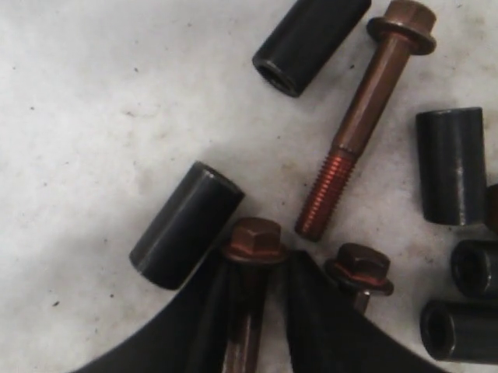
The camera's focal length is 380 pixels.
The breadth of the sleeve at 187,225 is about 1.6 cm.
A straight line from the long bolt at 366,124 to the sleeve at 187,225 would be 5.7 cm long.
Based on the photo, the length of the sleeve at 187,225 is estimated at 3.3 cm.
